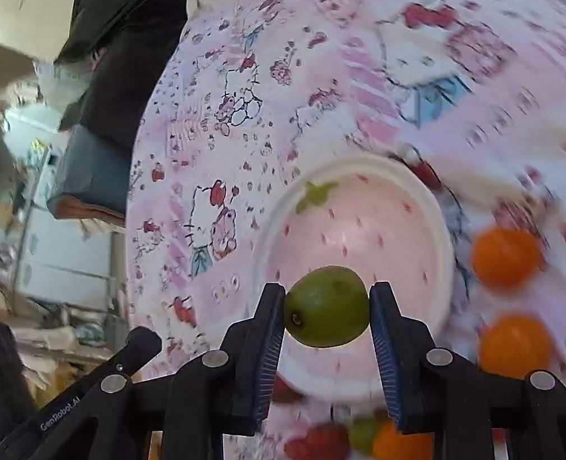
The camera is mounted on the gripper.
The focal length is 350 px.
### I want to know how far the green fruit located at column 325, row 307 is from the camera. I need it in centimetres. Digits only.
11.7

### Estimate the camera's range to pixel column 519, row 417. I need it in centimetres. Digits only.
5.8

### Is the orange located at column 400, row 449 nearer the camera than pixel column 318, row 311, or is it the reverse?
pixel column 318, row 311

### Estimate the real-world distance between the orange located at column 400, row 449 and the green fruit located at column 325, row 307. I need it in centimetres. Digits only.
13.9

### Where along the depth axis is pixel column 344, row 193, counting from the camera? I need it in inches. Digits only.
11.8

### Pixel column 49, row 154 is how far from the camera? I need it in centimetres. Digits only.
245.5

